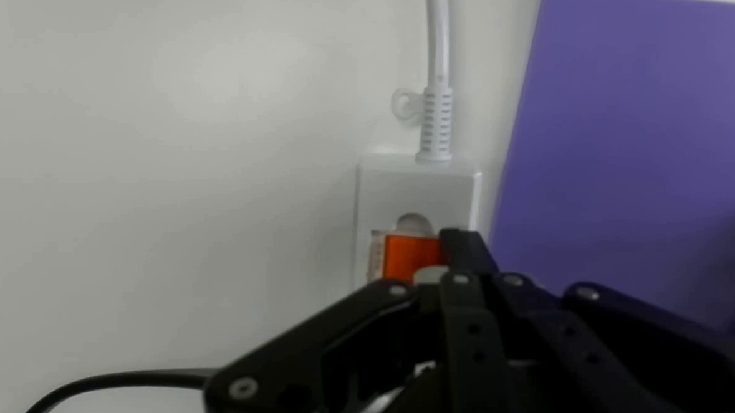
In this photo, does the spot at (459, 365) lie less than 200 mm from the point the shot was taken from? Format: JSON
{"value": true}
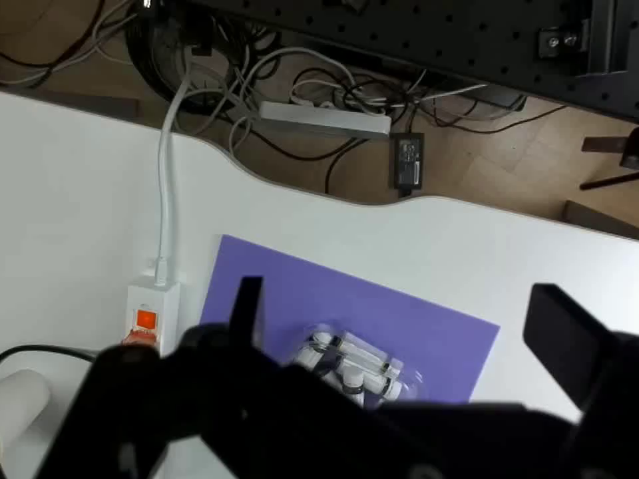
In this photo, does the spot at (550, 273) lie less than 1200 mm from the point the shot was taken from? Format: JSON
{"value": true}
